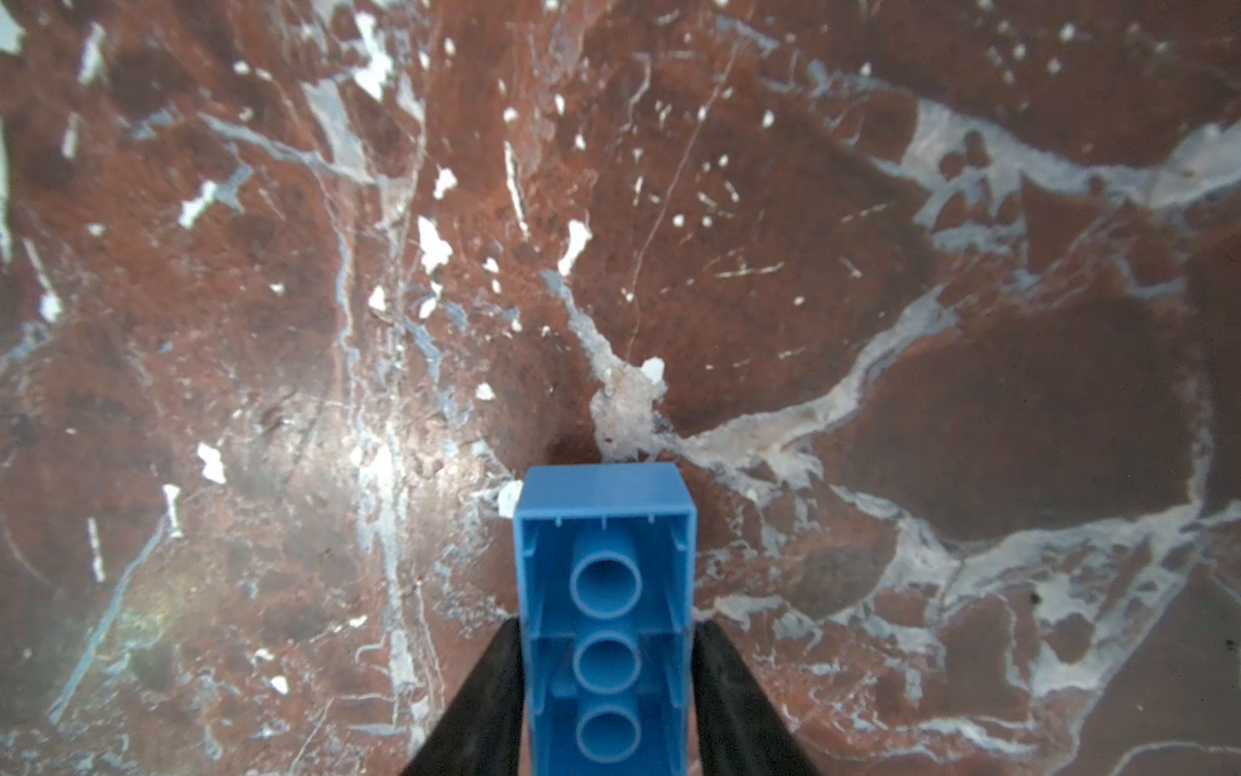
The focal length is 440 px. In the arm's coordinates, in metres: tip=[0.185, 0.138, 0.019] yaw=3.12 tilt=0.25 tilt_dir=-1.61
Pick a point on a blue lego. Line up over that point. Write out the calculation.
Blue lego: at (605, 524)
Spot straight below the gripper: (599, 641)
Offset right in the picture ≈ 0.001 m
Offset up in the picture ≈ 0.029 m
Picture right, in the arm's axes = (cos(yaw), sin(yaw)) = (cos(3.12), sin(3.12)) = (-1.000, 0.022)
Picture up, in the arm's axes = (-sin(yaw), cos(yaw)) = (-0.022, -1.000)
Move = offset right × picture right + offset up × picture up = 0.001 × (-1.000, 0.022) + 0.029 × (-0.022, -1.000) = (-0.002, -0.029) m
Target = tip + move = (0.185, 0.138) + (-0.002, -0.029) = (0.183, 0.109) m
Length of the move = √((-0.002)² + (-0.029)²) = 0.029 m
Lined up before the move (within 0.02 m)? 0.029 ≥ 0.02, so no
